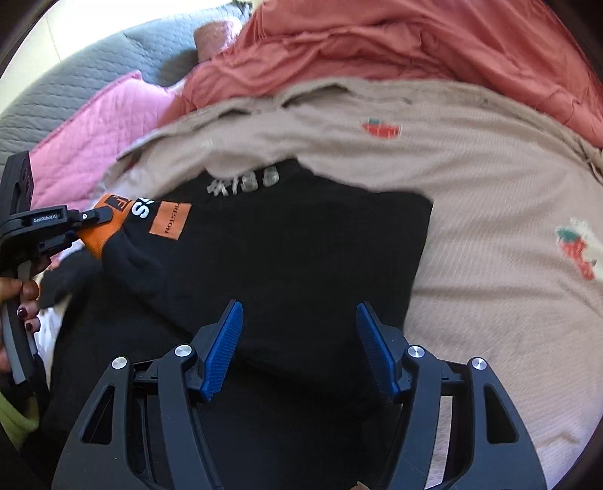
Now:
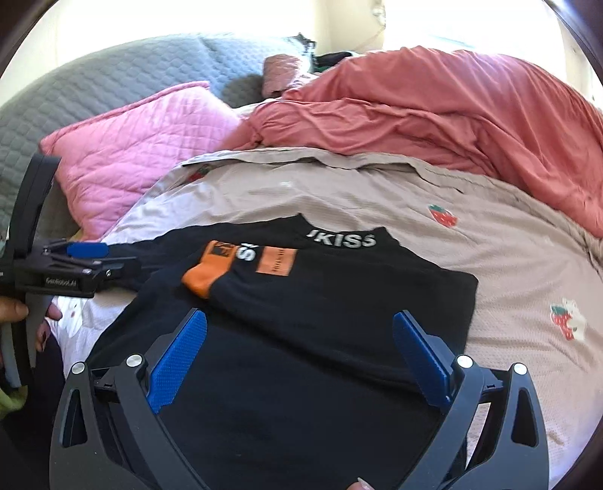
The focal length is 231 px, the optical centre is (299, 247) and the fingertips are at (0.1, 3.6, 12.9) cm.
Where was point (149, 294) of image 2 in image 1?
[81, 291]
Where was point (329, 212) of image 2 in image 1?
[238, 157]
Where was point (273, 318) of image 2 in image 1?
[154, 287]
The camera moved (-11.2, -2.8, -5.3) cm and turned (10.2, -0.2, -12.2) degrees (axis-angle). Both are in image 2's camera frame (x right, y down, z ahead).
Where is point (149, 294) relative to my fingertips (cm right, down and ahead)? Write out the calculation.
Match in image 1: (81, 291)
Lens distortion: too large to triangulate
Depth ≈ 24.7 cm
Right of the camera ≈ -19.3 cm
Down from the camera ≈ 6.0 cm
Offset = (right, down, depth) − fingertips = (-19.3, 6.0, 24.7) − (0.1, 3.6, 12.9) = (-19.4, 2.4, 11.8) cm
Between the fingers? no
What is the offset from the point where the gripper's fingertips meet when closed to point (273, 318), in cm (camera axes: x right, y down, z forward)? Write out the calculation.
Match in image 1: (154, 287)
Lens distortion: too large to triangulate
Depth ≈ 22.4 cm
Right of the camera ≈ -2.7 cm
Down from the camera ≈ 7.1 cm
Offset = (right, down, depth) − fingertips = (-2.7, 7.1, 22.4) − (0.1, 3.6, 12.9) = (-2.8, 3.5, 9.5) cm
Between the fingers? no
